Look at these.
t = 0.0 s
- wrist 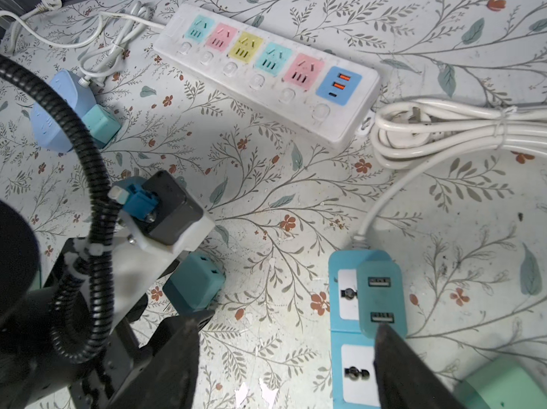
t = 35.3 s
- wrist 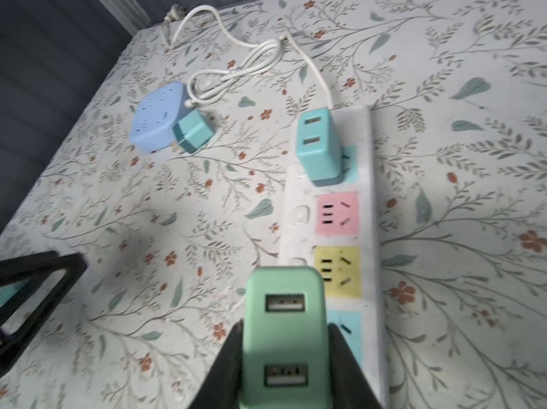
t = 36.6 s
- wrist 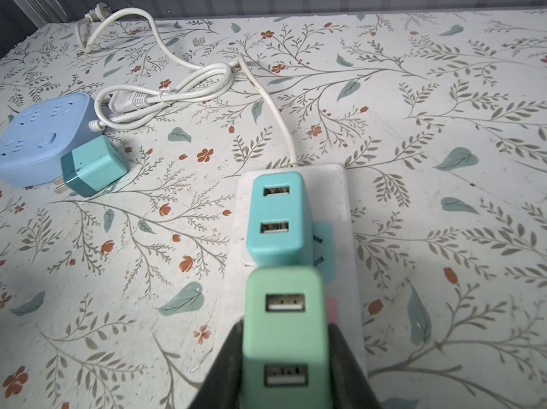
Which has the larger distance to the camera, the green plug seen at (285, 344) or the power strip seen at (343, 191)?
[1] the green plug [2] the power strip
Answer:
2
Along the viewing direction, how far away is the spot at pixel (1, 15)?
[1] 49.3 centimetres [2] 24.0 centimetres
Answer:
1
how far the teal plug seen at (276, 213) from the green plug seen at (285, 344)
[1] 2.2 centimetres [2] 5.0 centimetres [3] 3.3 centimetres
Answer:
2
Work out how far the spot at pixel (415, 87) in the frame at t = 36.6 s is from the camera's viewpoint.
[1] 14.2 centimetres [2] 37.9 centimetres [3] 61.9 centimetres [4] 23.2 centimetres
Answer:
4
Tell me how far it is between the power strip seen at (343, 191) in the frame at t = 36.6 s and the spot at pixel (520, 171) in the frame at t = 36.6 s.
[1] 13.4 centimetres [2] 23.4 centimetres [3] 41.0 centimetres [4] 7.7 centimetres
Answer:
1
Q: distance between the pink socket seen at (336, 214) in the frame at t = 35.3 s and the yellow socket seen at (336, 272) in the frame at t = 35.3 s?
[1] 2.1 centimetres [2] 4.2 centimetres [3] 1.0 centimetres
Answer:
2
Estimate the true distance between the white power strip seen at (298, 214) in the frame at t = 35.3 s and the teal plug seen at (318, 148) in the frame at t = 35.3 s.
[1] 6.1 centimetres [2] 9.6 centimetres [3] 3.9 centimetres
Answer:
1
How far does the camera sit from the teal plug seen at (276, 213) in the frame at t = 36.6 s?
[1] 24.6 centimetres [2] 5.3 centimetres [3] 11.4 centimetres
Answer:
3
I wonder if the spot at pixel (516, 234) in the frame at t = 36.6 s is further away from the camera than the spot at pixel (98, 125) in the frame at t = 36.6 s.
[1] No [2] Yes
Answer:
1
